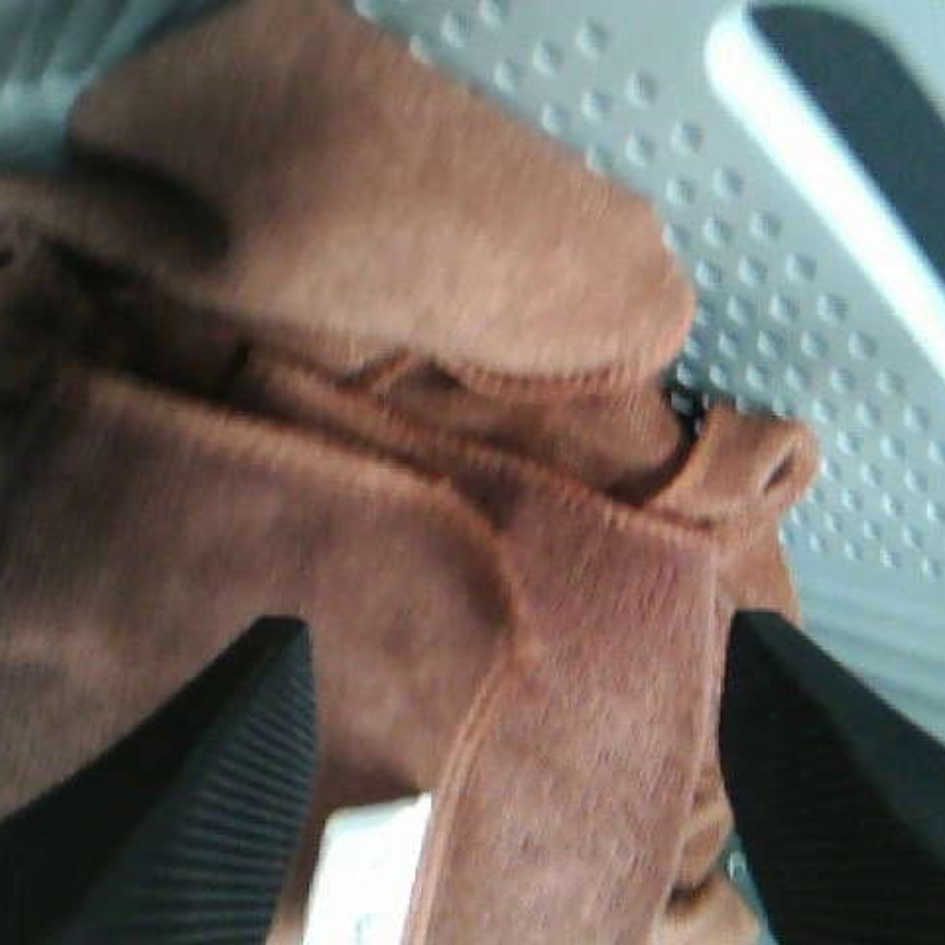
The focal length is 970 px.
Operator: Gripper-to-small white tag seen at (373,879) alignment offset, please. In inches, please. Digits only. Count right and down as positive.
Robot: (-0.8, +1.5)
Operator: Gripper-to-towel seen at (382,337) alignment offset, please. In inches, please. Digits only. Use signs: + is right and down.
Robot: (-0.7, -1.3)
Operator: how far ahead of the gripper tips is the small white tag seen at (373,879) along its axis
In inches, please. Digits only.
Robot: 0.3
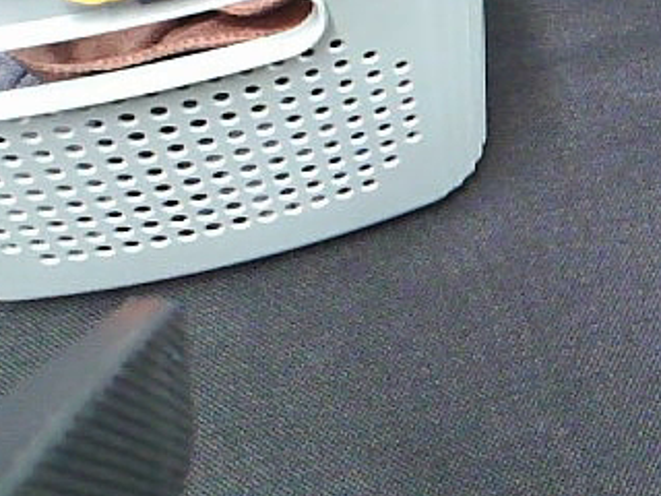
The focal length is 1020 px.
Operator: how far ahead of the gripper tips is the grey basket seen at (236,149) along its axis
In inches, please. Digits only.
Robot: 9.2
